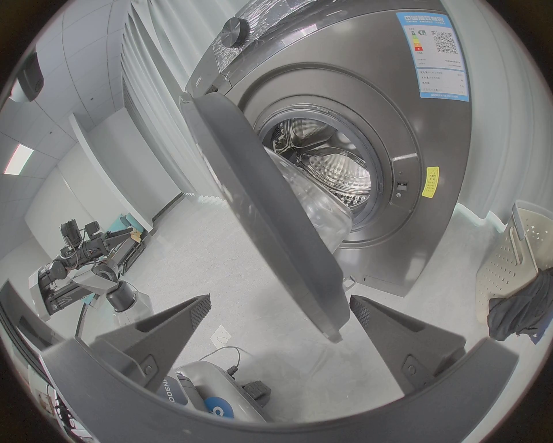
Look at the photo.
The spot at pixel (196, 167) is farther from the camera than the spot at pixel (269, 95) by 128.7 cm.
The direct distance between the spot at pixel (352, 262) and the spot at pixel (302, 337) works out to 34.3 cm.
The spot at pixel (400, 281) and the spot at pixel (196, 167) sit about 189.8 cm from each other.
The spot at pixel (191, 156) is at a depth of 137.3 cm.
